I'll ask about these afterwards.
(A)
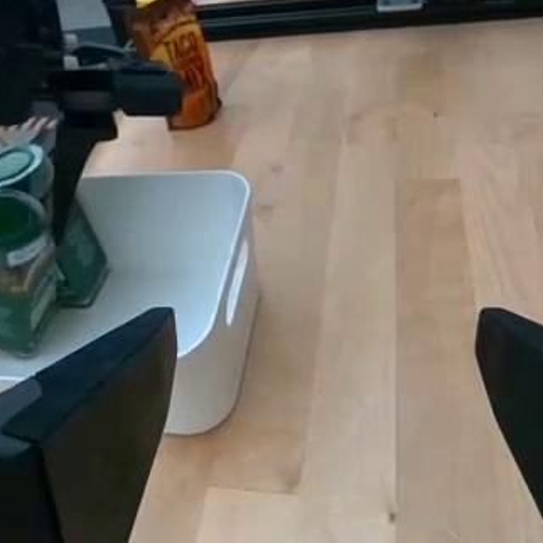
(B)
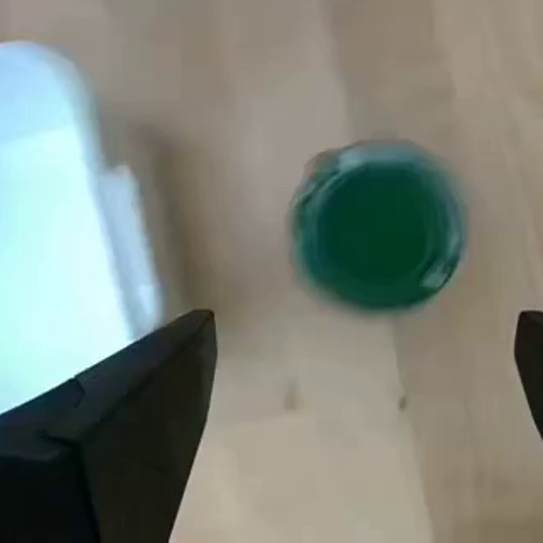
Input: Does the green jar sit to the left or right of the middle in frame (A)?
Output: left
